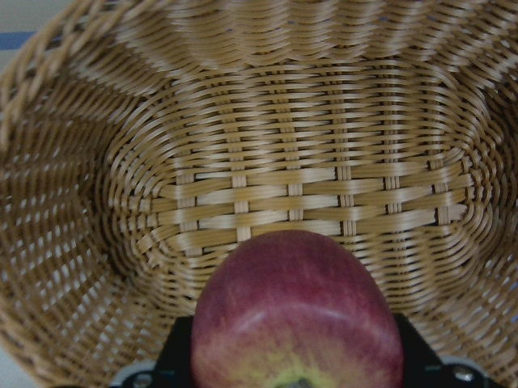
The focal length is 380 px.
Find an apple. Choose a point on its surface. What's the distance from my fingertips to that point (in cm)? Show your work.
Where the fingertips would meet: pixel (288, 329), depth: about 16.0 cm
Apple: pixel (292, 314), depth: about 10.6 cm
Ahead = object depth - fingertip depth = 10.6 - 16.0 = -5.4 cm
Right of the fingertips: about -0.3 cm
Down from the fingertips: about -2.4 cm
Total distance = sqrt(ahead^2 + right^2 + down^2) = sqrt((-5.4)^2 + (-0.3)^2 + (-2.4)^2) = 5.9 cm
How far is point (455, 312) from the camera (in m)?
0.24
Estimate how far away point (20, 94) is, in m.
0.16
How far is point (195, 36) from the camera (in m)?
0.18
